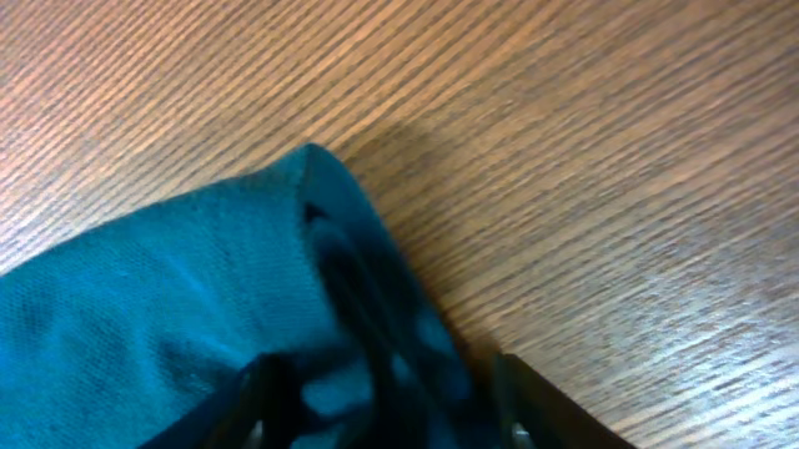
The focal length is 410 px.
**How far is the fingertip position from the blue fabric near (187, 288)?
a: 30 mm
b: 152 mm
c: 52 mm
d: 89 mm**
c

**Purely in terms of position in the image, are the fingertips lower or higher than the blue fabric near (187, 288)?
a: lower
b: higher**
a

